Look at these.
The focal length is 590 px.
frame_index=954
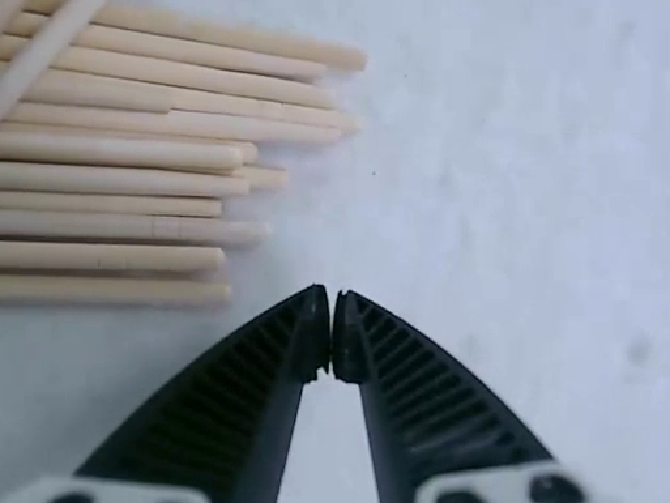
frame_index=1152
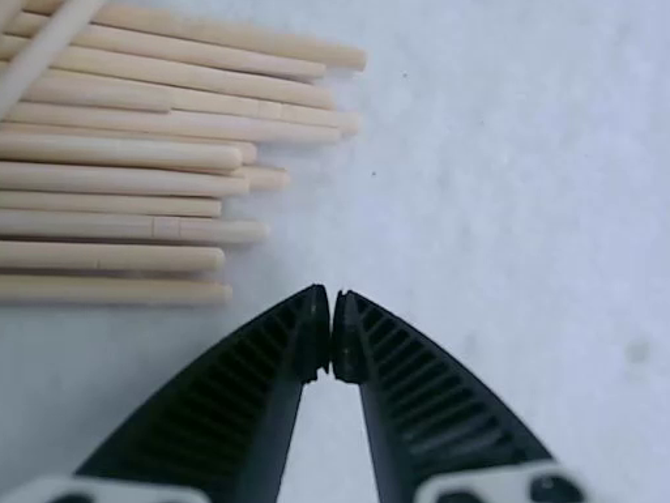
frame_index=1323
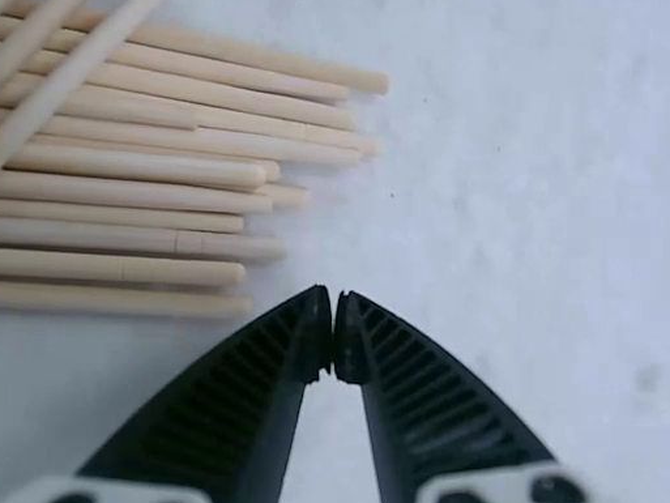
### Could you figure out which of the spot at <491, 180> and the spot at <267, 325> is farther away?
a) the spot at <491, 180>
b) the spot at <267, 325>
a

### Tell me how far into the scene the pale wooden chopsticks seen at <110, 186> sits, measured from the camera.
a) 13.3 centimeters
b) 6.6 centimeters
a

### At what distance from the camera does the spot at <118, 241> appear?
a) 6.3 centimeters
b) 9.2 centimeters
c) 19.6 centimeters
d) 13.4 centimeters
d

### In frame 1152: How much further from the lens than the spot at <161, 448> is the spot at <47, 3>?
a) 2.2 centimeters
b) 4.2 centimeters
b

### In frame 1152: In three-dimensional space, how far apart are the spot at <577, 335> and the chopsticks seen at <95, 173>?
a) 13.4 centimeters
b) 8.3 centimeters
a

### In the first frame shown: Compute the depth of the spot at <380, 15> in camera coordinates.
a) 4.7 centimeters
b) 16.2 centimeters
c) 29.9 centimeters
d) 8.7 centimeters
b

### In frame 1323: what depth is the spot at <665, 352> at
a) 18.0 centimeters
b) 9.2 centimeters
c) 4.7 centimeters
a

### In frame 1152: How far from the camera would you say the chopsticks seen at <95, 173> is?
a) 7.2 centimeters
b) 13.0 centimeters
b

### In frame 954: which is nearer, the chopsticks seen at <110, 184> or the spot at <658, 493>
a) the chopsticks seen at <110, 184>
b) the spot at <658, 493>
a

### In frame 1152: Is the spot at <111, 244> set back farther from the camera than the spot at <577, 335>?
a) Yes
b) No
b

